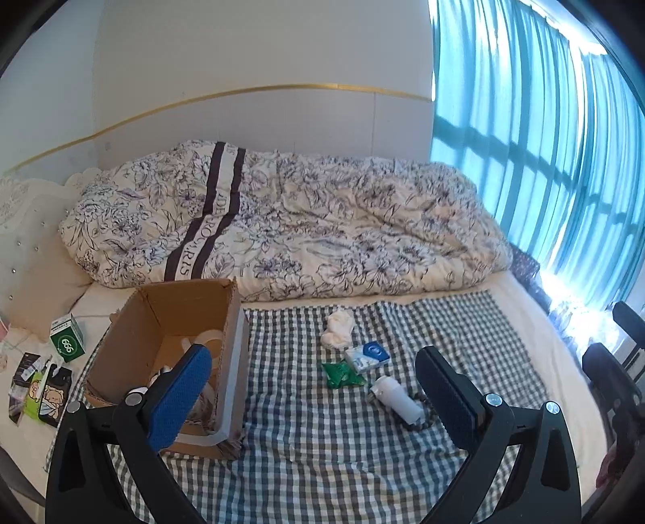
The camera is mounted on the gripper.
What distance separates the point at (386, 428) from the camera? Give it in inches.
13.1 inches, roughly.
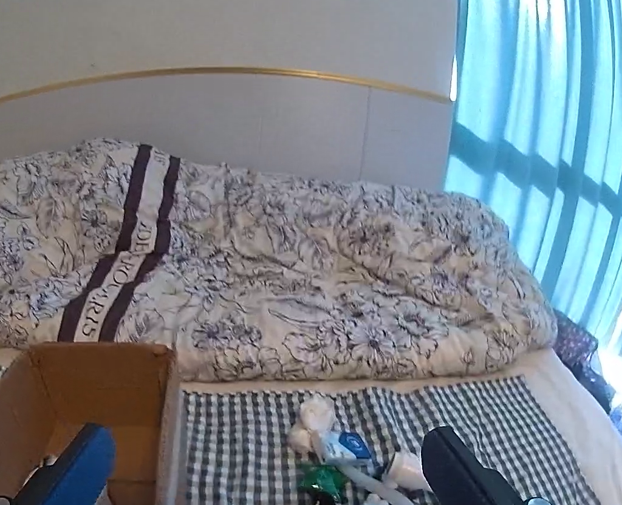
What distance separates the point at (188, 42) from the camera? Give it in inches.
42.8 inches, roughly.
